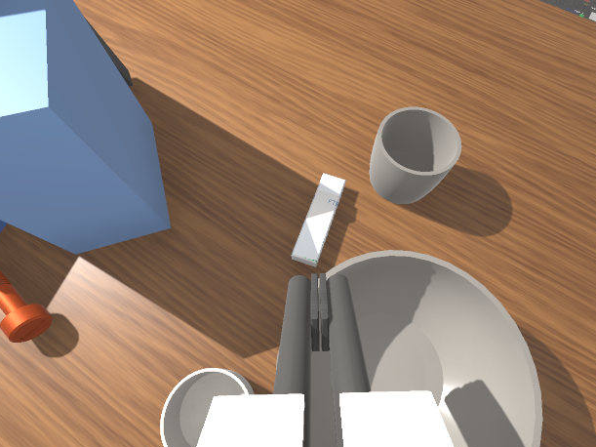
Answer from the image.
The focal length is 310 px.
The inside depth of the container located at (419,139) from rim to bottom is 4 centimetres.
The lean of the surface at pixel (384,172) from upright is 1°.
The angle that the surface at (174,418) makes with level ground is 87°.
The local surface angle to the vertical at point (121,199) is 0°.
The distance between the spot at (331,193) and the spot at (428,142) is 7 centimetres.
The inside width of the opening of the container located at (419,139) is 4 centimetres.
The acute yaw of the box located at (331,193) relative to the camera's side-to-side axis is 70°.
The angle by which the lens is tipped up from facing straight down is 24°.
